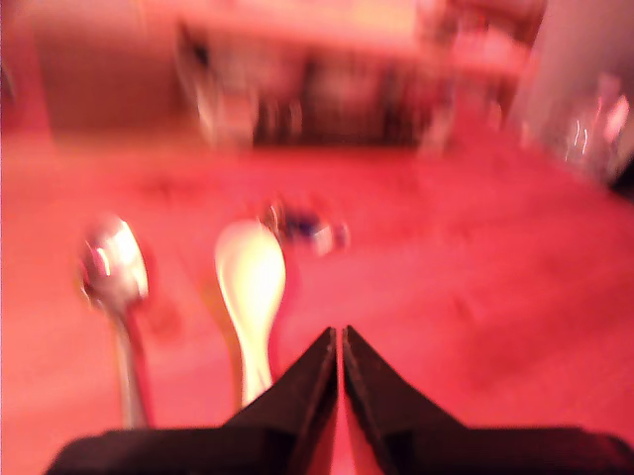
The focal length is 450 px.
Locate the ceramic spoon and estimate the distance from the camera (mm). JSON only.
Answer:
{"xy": [250, 298], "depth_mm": 284}

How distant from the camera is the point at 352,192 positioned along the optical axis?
459 mm

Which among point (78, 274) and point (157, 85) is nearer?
point (78, 274)

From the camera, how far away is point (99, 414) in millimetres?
223

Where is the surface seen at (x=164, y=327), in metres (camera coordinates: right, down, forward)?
(-0.099, 0.049, 0.272)

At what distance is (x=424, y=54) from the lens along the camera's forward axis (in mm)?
457

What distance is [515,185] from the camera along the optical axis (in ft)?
1.958

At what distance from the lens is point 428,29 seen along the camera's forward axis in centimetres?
47.7

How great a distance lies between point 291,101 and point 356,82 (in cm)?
7.5

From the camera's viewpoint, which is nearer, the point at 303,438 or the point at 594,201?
the point at 303,438

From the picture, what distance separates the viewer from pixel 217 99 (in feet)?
1.428

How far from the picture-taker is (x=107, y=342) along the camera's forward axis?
0.831 feet

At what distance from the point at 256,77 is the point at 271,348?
0.279 meters

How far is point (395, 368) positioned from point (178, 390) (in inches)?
5.43

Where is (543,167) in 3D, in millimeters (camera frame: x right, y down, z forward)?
(324, -119, 678)

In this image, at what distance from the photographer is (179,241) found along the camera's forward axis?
332 mm

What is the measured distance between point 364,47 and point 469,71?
0.512ft

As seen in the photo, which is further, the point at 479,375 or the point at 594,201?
the point at 594,201
